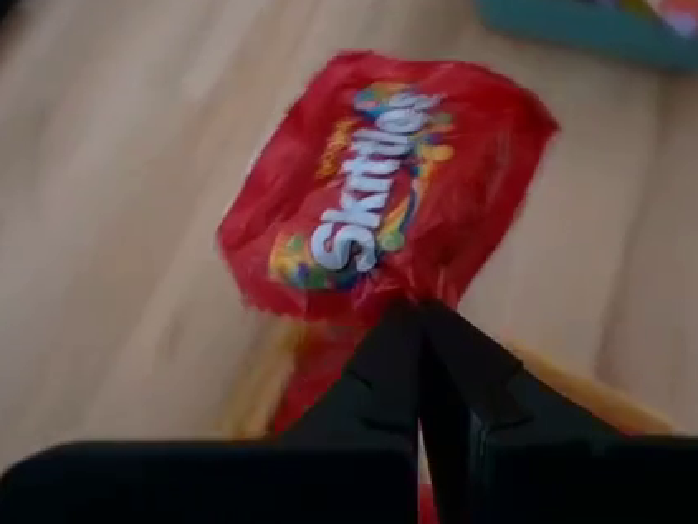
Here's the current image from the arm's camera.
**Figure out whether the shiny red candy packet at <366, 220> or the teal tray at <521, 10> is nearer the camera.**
The shiny red candy packet is closest.

